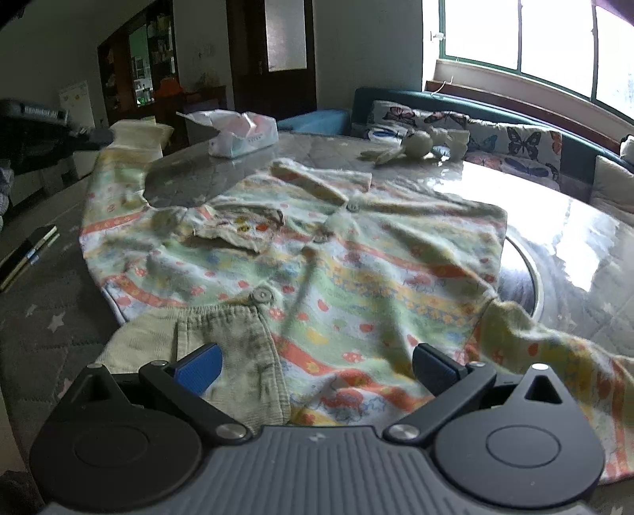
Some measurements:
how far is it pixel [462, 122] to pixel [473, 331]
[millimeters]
~1584 millimeters
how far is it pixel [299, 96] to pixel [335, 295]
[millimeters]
~2369 millimeters
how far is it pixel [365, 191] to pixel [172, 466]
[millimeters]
~343 millimeters
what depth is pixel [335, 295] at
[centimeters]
~20.5 centimeters
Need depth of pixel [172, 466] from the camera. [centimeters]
~4.0 centimeters
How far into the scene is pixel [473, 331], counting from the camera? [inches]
~6.6 inches
